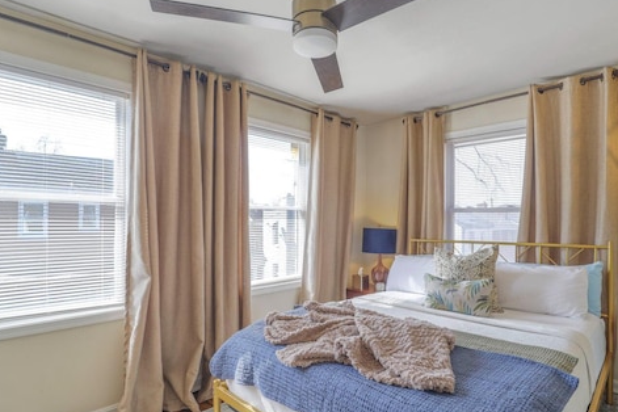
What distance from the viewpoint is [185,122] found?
2.71 meters

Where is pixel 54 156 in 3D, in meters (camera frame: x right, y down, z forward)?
(-1.54, -0.29, 2.26)

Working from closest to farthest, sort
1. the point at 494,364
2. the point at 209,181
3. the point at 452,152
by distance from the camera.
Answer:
the point at 494,364
the point at 209,181
the point at 452,152

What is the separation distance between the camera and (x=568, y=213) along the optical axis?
2.61 meters

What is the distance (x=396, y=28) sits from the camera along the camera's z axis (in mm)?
2176

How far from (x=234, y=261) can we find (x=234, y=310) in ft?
1.29

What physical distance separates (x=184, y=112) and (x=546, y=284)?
2.86 metres

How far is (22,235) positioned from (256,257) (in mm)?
1673

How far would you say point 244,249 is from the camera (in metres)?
3.00

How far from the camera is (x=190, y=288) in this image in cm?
267

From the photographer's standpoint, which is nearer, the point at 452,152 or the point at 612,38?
the point at 612,38

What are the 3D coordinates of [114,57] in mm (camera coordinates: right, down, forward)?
(-1283, -985, 2472)

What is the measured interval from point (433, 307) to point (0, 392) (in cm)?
265

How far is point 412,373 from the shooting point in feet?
4.34

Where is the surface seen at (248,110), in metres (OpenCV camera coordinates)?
(-0.52, -0.83, 3.18)

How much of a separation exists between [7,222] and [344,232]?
277 cm

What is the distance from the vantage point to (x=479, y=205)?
131 inches

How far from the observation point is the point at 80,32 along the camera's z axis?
2327 mm

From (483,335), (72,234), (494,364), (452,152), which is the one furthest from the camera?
(452,152)

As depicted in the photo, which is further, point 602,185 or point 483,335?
point 602,185

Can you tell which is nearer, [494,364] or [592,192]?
[494,364]

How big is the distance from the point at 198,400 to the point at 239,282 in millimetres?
910

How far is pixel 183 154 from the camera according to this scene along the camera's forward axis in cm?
269
